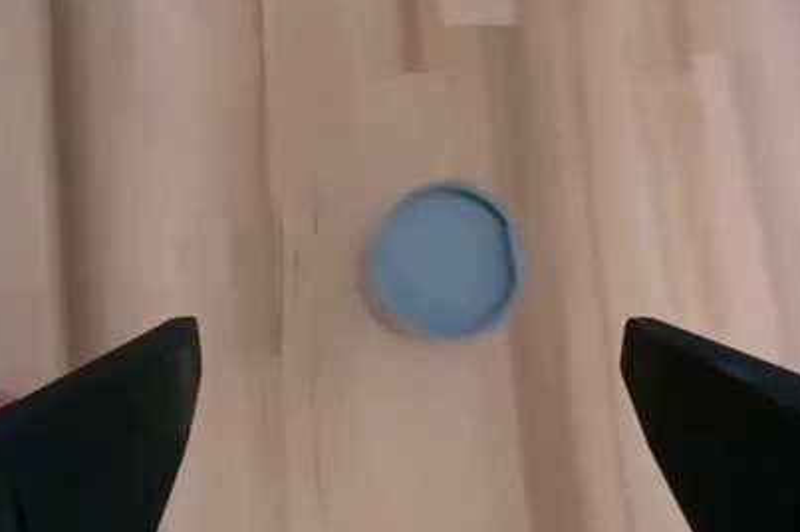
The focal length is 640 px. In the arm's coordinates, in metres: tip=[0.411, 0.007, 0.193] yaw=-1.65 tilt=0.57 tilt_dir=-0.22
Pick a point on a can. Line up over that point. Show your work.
Can: pixel (443, 259)
Where the gripper would land: (343, 352)
Error right in the image ≈ 0.049 m
Error up in the image ≈ 0.046 m
Image right, in the arm's axes = (cos(yaw), sin(yaw)) = (cos(-1.65), sin(-1.65)) = (-0.079, -0.997)
Image up, in the arm's axes = (-sin(yaw), cos(yaw)) = (0.997, -0.079)
Move = error right × image right + error up × image up = 0.049 × (-0.079, -0.997) + 0.046 × (0.997, -0.079) = (0.042, -0.052) m
Target = tip + move = (0.411, 0.007) + (0.042, -0.052) = (0.453, -0.045) m
Length of the move = √(0.042² + (-0.052)²) = 0.067 m
Lined up already (within 0.02 m)? 0.067 ≥ 0.02, so no
